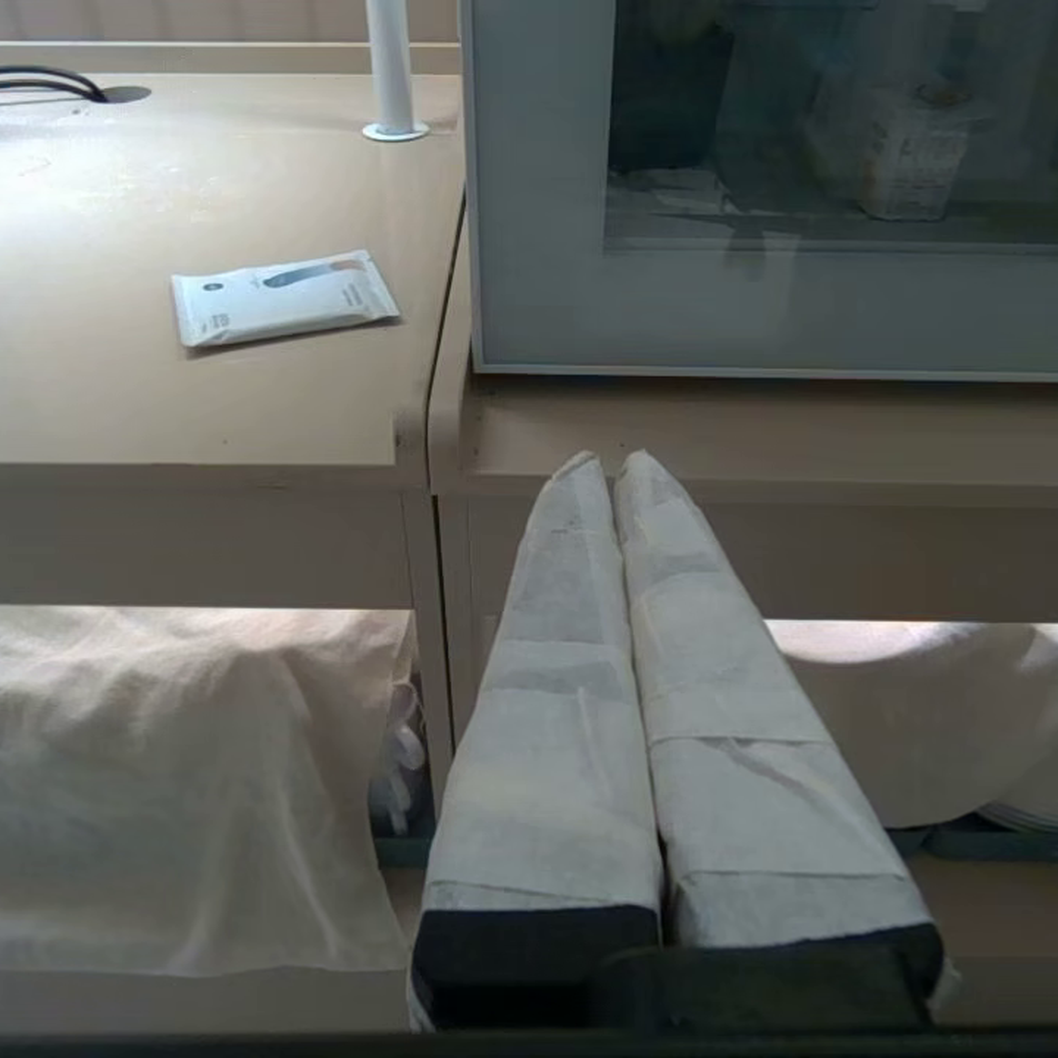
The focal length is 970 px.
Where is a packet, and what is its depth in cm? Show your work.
Pixel: (309, 296)
Opposite edges: (176, 313), (386, 285)
Apparent size = √((386 - 176)² + (313 - 285)²) = 212 px
Actual size ≈ 12.2 cm
Distance = focal length × actual size / apparent size = 970 × 12.2 / 212 = 55.8 cm
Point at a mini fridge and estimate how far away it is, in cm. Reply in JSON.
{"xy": [811, 188], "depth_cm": 43.3}
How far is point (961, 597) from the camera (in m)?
0.507
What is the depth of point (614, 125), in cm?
41.4
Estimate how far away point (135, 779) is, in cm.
76.0
